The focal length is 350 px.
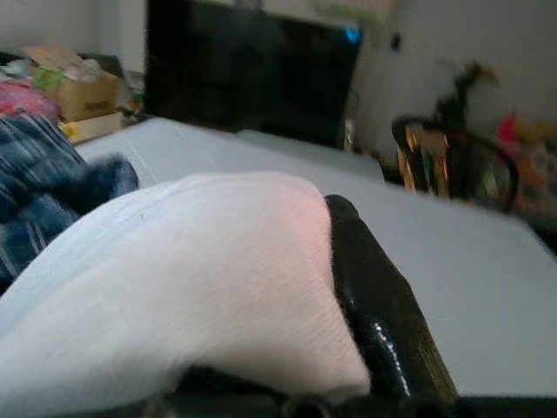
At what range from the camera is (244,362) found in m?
0.067

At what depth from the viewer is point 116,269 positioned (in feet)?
0.264

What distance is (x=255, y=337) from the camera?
68 millimetres

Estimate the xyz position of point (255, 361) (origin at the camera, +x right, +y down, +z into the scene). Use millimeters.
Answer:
(-4, 29, 67)

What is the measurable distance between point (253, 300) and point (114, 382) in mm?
29

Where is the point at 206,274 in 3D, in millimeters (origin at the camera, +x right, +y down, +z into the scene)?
(-15, 14, 77)

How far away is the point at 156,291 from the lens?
0.246ft

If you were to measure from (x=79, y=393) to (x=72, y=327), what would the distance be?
0.47 inches

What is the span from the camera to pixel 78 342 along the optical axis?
0.222 feet

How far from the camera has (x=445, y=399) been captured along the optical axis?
6.3cm

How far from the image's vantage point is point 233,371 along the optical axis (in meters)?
0.066

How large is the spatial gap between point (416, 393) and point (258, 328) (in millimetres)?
31

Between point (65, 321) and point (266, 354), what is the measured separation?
41mm

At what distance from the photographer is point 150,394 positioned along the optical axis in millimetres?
65

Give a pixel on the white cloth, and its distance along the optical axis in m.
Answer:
[201,270], 0.078 m
